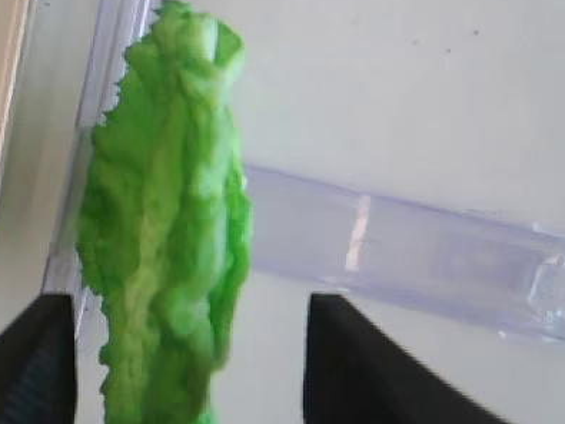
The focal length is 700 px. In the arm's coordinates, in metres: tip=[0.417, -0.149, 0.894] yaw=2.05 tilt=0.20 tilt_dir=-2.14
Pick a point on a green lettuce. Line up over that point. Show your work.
Green lettuce: pixel (163, 247)
Spot straight below the gripper: (190, 390)
Gap right in the picture ≈ -0.005 m
Gap up in the picture ≈ 0.024 m
Picture right, in the arm's axes = (cos(yaw), sin(yaw)) = (cos(2.05), sin(2.05)) = (-0.461, 0.887)
Picture up, in the arm's axes = (-sin(yaw), cos(yaw)) = (-0.887, -0.461)
Move = gap right × picture right + gap up × picture up = -0.005 × (-0.461, 0.887) + 0.024 × (-0.887, -0.461) = (-0.019, -0.015) m
Goal = tip + move = (0.417, -0.149) + (-0.019, -0.015) = (0.398, -0.164) m
Distance to move = √((-0.019)² + (-0.015)²) = 0.024 m
Lined up before the move (within 0.02 m)? 0.024 ≥ 0.02, so no
